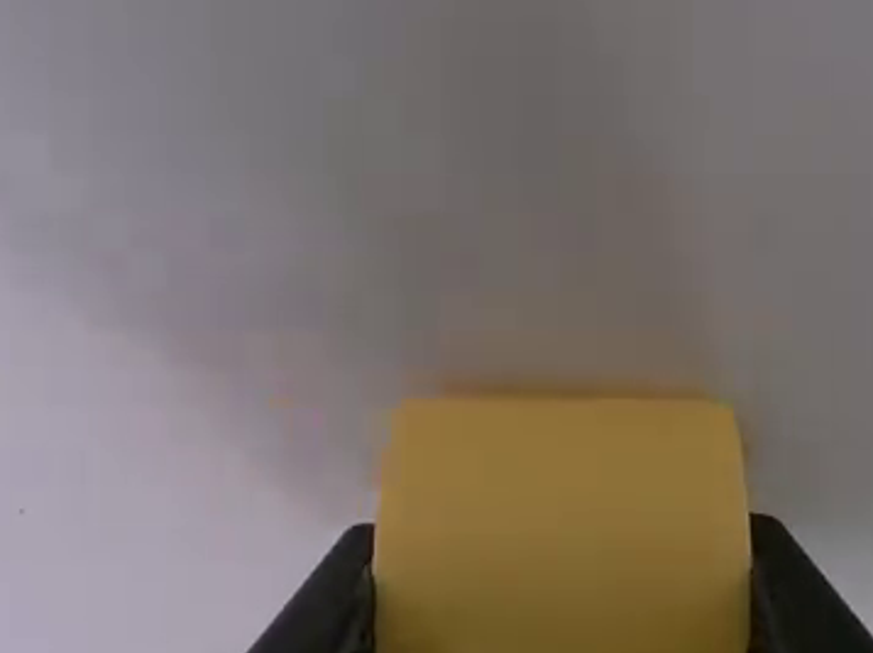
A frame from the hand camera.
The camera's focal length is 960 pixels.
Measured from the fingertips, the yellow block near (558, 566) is 1.4 centimeters away.
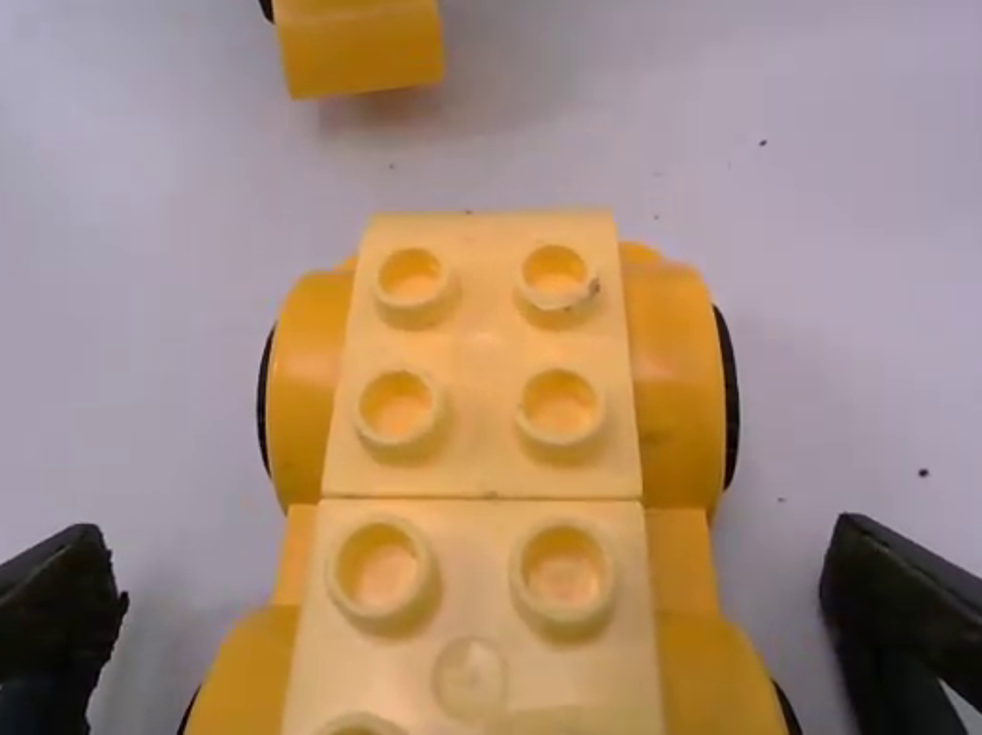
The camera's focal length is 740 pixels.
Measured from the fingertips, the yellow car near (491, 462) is 2.7 centimeters away.
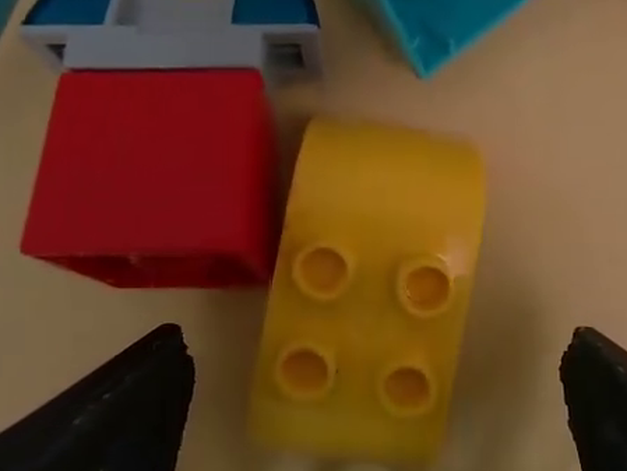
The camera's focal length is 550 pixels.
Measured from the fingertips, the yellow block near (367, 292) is 1.6 centimeters away.
